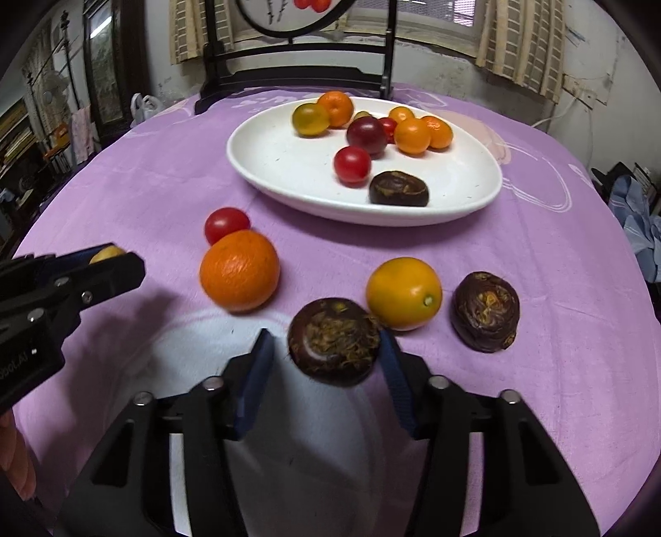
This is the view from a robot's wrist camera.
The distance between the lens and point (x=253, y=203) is 19.0 centimetres.
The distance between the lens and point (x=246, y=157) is 20.3 centimetres.
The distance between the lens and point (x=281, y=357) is 12.0 centimetres.
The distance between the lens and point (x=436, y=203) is 18.4 centimetres.
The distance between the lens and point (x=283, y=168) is 21.0 centimetres.
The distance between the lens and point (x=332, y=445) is 9.5 centimetres.
